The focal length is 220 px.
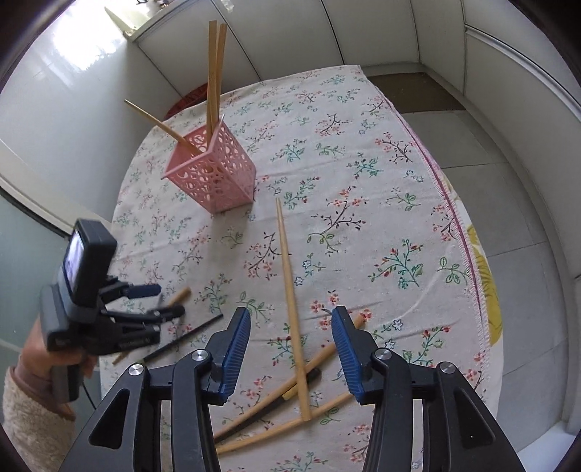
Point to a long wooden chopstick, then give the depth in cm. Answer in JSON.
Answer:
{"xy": [287, 261], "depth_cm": 22.6}

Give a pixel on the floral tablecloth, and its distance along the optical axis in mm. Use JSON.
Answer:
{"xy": [363, 182], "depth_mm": 232}

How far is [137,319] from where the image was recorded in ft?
0.604

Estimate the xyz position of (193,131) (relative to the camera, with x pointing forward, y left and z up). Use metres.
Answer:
(0.233, 0.126, 0.158)

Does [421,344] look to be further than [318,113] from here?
No

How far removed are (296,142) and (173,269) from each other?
255 mm

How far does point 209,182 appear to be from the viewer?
234mm

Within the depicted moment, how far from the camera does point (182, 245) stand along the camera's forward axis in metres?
0.300

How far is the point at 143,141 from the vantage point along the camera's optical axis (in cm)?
48.5

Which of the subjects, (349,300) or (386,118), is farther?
(386,118)

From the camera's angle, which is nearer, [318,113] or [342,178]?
[342,178]

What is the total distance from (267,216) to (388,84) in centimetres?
102.6

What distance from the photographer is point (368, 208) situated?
0.217m

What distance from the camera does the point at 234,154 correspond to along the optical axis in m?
0.244

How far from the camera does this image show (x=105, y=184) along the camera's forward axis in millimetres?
481

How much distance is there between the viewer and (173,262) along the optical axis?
293mm

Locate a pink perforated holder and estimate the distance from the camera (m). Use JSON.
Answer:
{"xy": [214, 174], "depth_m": 0.224}

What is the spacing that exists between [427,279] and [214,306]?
0.220 meters

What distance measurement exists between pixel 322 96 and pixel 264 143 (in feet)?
0.477

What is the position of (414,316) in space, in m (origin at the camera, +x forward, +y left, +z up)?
(0.163, -0.102, -0.051)
